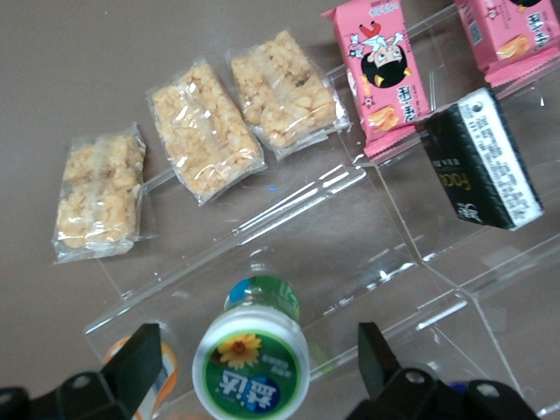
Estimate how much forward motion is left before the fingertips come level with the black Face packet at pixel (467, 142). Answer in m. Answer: 0.032 m or so.
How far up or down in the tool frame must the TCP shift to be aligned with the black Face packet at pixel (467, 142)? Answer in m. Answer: Move 0.086 m up.
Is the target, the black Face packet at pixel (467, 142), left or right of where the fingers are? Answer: Pretty sure it's right.
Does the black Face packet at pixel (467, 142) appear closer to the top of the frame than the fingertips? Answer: Yes.
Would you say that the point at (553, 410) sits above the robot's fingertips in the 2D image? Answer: No.
